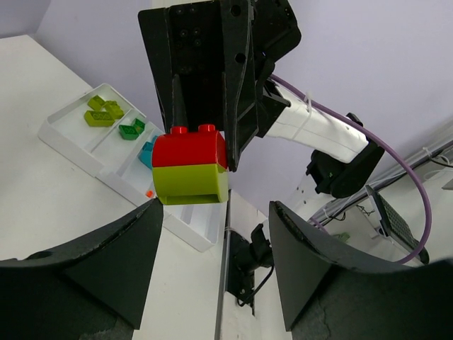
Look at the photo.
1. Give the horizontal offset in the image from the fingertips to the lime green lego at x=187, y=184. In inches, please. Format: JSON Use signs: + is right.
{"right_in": -0.5}
